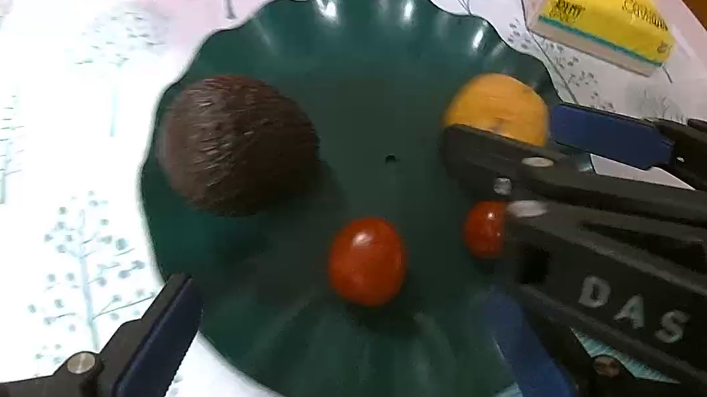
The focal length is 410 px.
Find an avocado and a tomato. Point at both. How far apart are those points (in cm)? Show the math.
Avocado: at (236, 144), depth ≈ 15.3 cm
Tomato: at (366, 261), depth ≈ 15.8 cm
Difference in the image plane ≈ 6.9 cm
Depth difference = 15.8 − 15.3 = 0.5 cm
Total distance = √(difference in the image plane² + depth difference²) = √(6.9² + 0.5²) = 6.9 cm
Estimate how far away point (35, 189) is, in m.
0.19
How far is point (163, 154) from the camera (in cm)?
15.7
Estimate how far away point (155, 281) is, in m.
0.17
